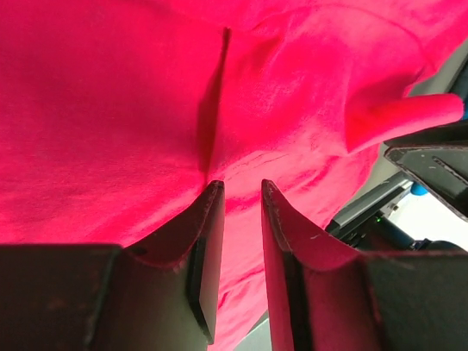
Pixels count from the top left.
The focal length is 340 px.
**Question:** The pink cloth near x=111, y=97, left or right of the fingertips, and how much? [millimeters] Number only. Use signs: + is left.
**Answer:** 42

